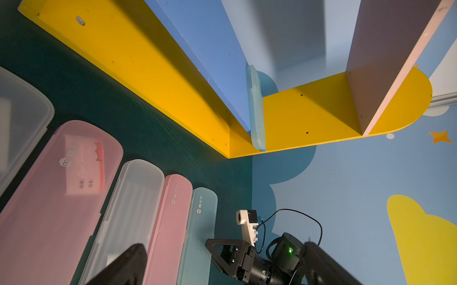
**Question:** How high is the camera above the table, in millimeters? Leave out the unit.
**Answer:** 261

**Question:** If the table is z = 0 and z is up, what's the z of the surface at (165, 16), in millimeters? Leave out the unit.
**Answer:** 141

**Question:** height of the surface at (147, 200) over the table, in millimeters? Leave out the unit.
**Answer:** 15

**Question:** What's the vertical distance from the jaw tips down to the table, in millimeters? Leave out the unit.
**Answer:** 212

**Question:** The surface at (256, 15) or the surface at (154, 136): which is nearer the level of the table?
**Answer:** surface at (154, 136)

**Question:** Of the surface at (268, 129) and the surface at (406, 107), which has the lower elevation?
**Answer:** surface at (268, 129)

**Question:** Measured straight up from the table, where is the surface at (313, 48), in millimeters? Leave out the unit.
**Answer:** 316

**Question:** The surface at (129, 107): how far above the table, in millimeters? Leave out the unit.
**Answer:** 0

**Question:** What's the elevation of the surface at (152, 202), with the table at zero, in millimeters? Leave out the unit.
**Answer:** 15

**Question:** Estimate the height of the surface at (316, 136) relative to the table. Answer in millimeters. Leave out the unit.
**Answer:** 292

